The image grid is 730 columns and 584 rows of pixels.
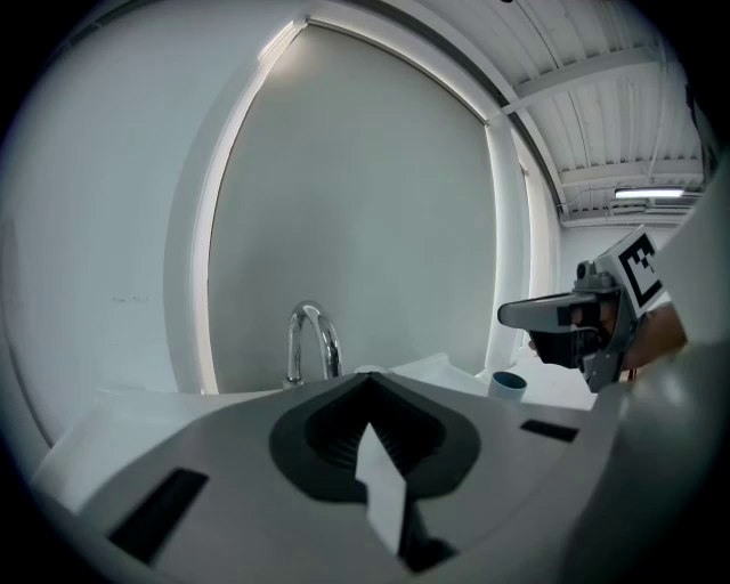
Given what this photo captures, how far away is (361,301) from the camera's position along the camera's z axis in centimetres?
54.1

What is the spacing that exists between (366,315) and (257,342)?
1.093 ft

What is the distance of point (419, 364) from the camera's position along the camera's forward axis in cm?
51.8

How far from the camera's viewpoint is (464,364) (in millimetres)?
912

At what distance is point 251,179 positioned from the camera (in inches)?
14.08

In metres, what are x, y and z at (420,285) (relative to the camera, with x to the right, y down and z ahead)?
(0.216, -0.025, 0.660)

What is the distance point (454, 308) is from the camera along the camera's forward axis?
0.79 meters

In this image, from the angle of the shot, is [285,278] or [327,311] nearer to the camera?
[285,278]

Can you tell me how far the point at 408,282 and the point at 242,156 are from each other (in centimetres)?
66.6

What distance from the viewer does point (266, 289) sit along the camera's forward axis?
0.41 metres

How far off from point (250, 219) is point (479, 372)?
4.985 ft

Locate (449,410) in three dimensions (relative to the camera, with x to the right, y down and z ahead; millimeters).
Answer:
(36, 50, 61)

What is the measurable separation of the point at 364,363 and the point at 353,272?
31.1 cm

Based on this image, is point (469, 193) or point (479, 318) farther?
point (479, 318)

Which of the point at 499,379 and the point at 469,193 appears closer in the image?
the point at 499,379

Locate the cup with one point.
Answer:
(508, 384)

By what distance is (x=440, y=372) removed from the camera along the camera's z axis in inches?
20.93

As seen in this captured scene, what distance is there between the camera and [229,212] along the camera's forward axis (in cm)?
34.5
